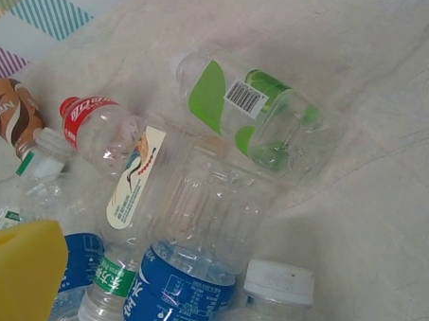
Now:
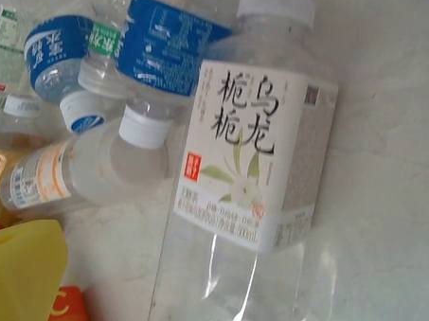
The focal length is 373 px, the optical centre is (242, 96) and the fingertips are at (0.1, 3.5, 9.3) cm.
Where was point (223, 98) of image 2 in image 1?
out of view
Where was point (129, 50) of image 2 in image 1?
[140, 312]
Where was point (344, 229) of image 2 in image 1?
out of view
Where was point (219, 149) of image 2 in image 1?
out of view
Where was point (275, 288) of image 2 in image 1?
out of view
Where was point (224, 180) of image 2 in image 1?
out of view
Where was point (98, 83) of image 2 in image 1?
[96, 320]
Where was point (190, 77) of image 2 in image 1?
out of view
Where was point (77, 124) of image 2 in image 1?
out of view
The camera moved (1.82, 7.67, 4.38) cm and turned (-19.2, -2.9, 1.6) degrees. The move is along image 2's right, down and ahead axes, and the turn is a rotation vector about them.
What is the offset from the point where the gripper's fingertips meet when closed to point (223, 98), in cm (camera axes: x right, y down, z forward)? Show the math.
Match in image 1: out of view, so can't triangulate
Depth ≈ 18.0 cm
Right of the camera = (x − centre x) × depth / focal length = (223 − 242) × 18.0 / 373 = -0.9 cm
Down from the camera = (y − centre y) × depth / focal length = (98 − 96) × 18.0 / 373 = 0.1 cm
From the fingertips = (right, down, depth) − fingertips = (-0.9, 0.1, 18.0) − (0.1, 3.5, 9.3) = (-1.0, -3.4, 8.7) cm
Between the fingers? no
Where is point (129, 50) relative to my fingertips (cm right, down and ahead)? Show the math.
Match in image 1: (140, 312)
Lens distortion: small
Without the rotation = (140, 312) rotated by (19.2, 2.9, -1.6) degrees = (175, 168)
Parallax in y = 168 − 50 = 118 px
Pixels from centre = 168 − 96 = 72 px
Depth = (focal length × move down − pixels from centre × move ahead) / parallax = (373 × 7.67 − 72 × 4.38) / 118 = (2860.91 − 315.36) / 118 = 2545.55 / 118 = 21.6 cm
Right of the camera = (x − centre x) × depth / focal length = (129 − 242) × 21.6 / 373 = -6.5 cm
Down from the camera = (y − centre y) × depth / focal length = (50 − 96) × 21.6 / 373 = -2.7 cm
From the fingertips = (right, down, depth) − fingertips = (-6.5, -2.7, 21.6) − (0.1, 3.5, 9.3) = (-6.6, -6.2, 12.3) cm
Between the fingers? no
